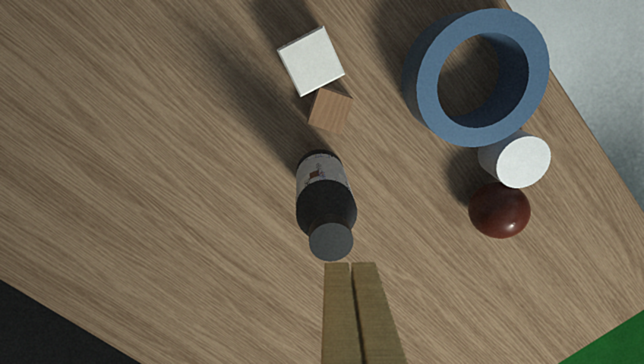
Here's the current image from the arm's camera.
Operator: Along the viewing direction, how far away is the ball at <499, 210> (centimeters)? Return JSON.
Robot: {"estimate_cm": 34.3}
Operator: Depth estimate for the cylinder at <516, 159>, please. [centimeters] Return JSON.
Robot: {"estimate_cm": 33.8}
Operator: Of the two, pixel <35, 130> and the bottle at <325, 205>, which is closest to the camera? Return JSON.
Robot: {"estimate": "bottle at <325, 205>"}
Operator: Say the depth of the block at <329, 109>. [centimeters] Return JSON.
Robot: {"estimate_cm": 32.7}
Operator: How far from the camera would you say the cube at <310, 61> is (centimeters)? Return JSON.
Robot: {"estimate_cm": 29.2}
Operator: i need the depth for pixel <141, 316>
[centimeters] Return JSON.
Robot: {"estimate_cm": 42.6}
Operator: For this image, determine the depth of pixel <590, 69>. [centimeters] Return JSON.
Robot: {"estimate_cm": 106.8}
